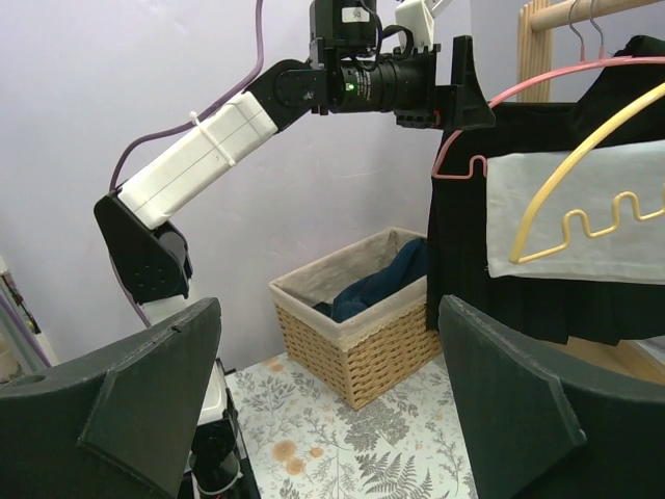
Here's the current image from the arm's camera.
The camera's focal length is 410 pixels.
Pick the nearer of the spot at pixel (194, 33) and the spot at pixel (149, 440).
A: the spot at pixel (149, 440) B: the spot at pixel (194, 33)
A

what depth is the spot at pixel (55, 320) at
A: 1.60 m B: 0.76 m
B

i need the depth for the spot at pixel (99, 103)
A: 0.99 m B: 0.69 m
B

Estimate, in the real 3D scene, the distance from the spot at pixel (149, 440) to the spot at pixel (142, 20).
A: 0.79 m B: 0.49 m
A

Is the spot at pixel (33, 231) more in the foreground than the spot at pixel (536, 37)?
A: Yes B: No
B

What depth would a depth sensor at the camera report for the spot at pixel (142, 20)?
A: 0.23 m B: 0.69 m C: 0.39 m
B

